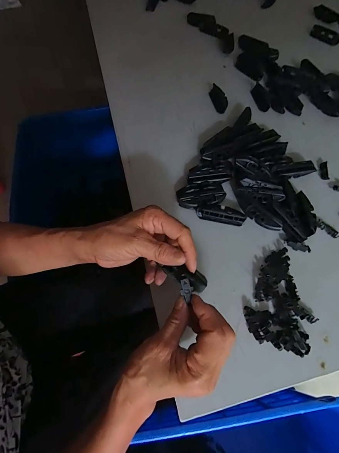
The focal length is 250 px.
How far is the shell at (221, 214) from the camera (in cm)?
36.3
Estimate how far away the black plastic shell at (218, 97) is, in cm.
47.6
